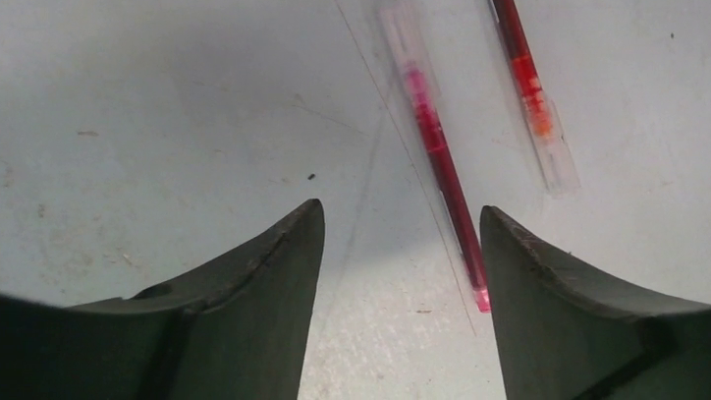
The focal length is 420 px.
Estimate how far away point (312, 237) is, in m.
0.13
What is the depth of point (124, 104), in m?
0.18
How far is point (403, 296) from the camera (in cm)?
19.2
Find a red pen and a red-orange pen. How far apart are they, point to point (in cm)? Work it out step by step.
Red pen: at (397, 14), depth: about 18.9 cm
Red-orange pen: at (538, 107), depth: about 19.0 cm
Offset across the image: about 7.6 cm
Depth offset = 19.0 - 18.9 = 0.1 cm
Total distance = sqrt(offset across the image^2 + depth offset^2) = sqrt(7.6^2 + 0.1^2) = 7.6 cm
